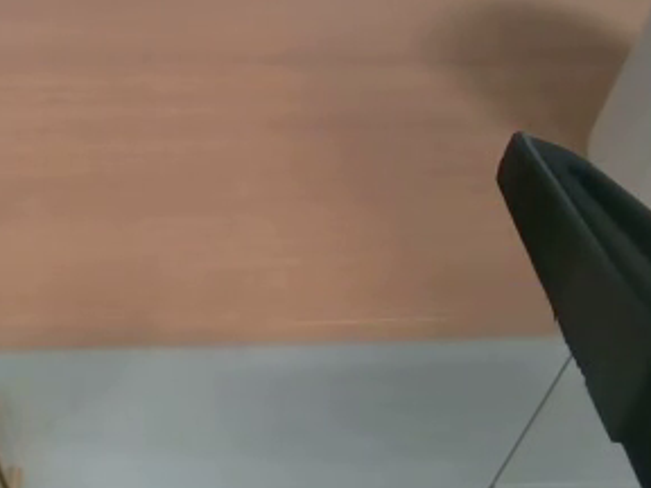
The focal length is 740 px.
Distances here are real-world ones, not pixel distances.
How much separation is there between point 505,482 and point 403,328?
11.66 inches

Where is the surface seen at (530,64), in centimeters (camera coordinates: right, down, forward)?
(15.8, -14.3, 60.9)

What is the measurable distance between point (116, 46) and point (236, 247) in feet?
0.766

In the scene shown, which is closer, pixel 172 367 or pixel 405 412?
pixel 172 367

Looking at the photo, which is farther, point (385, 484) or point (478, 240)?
point (385, 484)

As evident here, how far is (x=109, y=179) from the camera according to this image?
1.516ft

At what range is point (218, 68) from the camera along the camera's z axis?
1.828 ft

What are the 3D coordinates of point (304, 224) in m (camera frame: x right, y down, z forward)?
(-0.014, -0.012, 0.458)

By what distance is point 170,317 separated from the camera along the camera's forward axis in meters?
0.398

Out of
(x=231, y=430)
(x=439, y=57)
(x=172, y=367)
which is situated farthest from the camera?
(x=439, y=57)

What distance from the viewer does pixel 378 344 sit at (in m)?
0.416

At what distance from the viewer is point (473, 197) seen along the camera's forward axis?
19.48 inches

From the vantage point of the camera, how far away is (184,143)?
1.625ft

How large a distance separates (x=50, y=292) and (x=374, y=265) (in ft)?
0.615

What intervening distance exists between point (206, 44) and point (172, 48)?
2.8cm

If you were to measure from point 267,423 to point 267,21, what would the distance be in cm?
33.2

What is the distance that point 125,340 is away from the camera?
0.384m

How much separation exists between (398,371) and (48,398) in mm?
208

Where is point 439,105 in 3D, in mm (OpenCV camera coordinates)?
(82, -104, 560)

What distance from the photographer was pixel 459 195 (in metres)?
0.495

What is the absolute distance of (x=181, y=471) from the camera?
21.15 inches

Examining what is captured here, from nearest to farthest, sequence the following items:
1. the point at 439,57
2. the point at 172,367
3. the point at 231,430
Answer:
1. the point at 172,367
2. the point at 231,430
3. the point at 439,57
